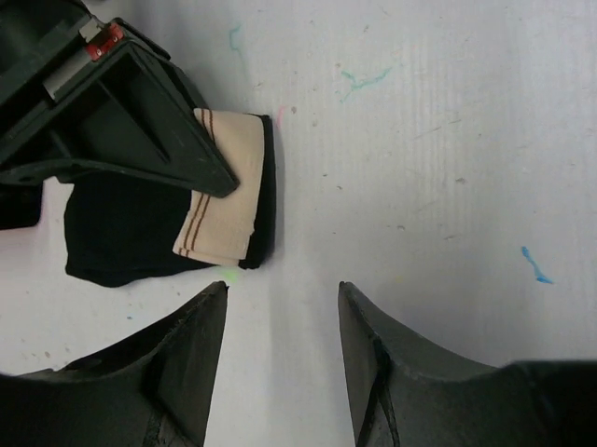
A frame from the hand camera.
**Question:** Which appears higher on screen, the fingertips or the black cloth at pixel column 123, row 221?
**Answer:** The black cloth at pixel column 123, row 221

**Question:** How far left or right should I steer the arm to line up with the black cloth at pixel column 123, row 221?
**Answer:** Left by 11.8 centimeters

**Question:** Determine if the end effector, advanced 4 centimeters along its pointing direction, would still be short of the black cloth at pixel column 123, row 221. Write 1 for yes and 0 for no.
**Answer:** 1

